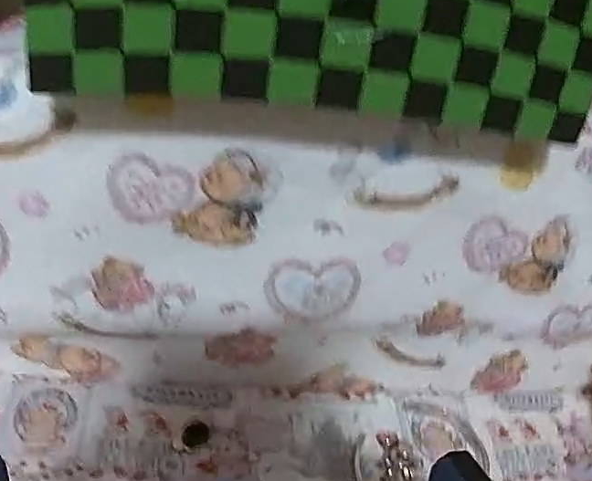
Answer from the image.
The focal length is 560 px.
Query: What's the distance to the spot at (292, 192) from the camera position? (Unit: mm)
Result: about 191 millimetres
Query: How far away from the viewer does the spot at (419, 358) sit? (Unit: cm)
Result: about 25.0 centimetres
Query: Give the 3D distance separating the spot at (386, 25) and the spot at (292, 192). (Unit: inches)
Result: about 2.7 inches
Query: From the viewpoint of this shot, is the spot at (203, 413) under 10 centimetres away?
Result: nope
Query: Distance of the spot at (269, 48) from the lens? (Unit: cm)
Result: about 14.3 centimetres
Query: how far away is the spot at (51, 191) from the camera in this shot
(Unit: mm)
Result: about 176 millimetres
